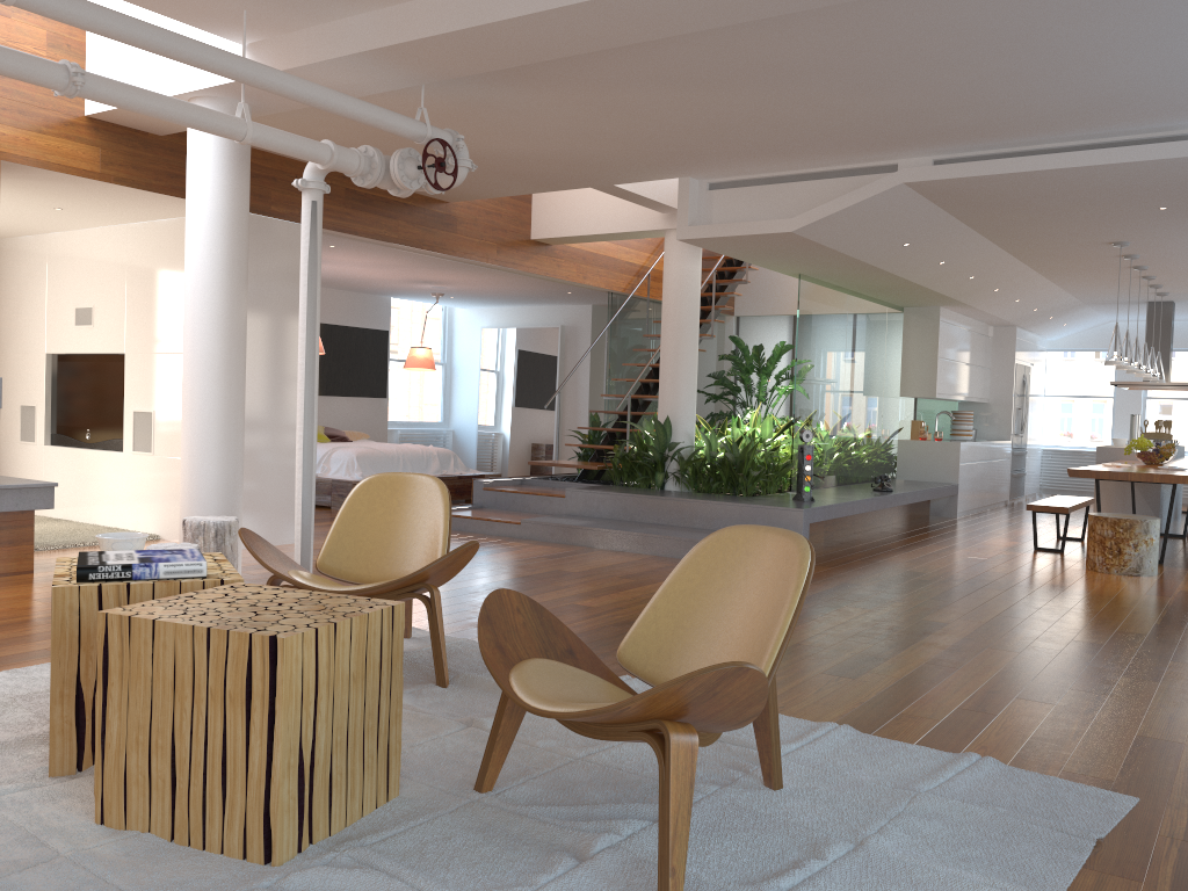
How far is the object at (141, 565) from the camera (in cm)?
299.6
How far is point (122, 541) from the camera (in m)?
3.154
